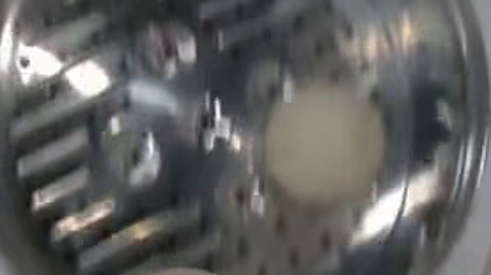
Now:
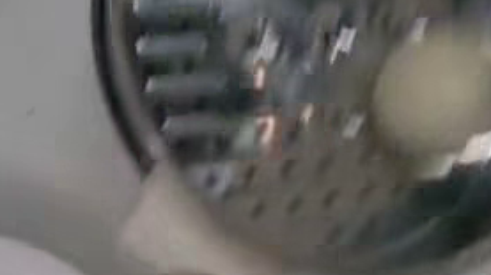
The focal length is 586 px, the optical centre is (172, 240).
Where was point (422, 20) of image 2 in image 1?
[288, 77]
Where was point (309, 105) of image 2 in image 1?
[214, 192]
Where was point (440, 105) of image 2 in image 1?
[331, 152]
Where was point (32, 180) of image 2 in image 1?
out of view
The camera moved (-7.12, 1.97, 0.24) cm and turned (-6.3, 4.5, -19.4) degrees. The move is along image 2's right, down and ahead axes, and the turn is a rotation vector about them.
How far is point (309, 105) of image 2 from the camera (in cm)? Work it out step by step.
Same point in image 1: (214, 192)
Lens distortion: small
With the camera's turn undone = (214, 192) rotated by (6.3, -4.5, 19.4) degrees = (194, 137)
Parallax in x = 194 - 309 = -115 px
Pixels from centre = 194 - 172 = 22 px
Depth = (focal length × move right - pixels from centre × move ahead) / parallax = (586 × (-7.12) - 22 × 0.24) / (-115) = (-4172.32 - 5.28) / (-115) = -4177.6 / (-115) = 36.3 cm
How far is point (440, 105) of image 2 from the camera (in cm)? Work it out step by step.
Same point in image 1: (331, 152)
Lens distortion: small
With the camera's turn undone = (331, 152) rotated by (6.3, -4.5, 19.4) degrees = (316, 139)
Parallax in x = 316 - 440 = -124 px
Pixels from centre = 316 - 172 = 144 px
Depth = (focal length × move right - pixels from centre × move ahead) / parallax = (586 × (-7.12) - 144 × 0.24) / (-124) = (-4172.32 - 34.56) / (-124) = -4206.88 / (-124) = 33.9 cm
